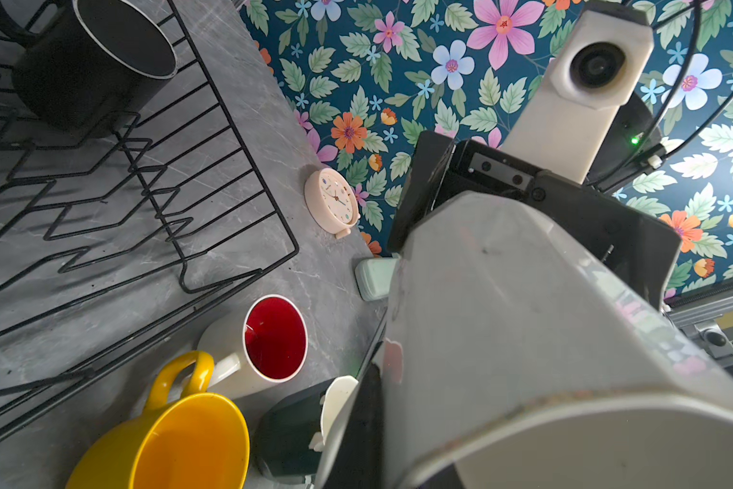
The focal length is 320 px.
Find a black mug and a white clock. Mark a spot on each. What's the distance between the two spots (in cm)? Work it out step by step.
Black mug: pixel (96, 62), depth ≈ 25.5 cm
White clock: pixel (330, 198), depth ≈ 63.1 cm
Difference in the image plane ≈ 14.2 cm
Depth difference = 63.1 - 25.5 = 37.6 cm
Straight-line distance = sqrt(difference in the image plane^2 + depth difference^2) = sqrt(14.2^2 + 37.6^2) = 40.2 cm
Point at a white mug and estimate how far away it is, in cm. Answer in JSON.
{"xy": [256, 344], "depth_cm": 37.8}
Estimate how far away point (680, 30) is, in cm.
55.9
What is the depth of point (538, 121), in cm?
17.7
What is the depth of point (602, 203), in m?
0.167
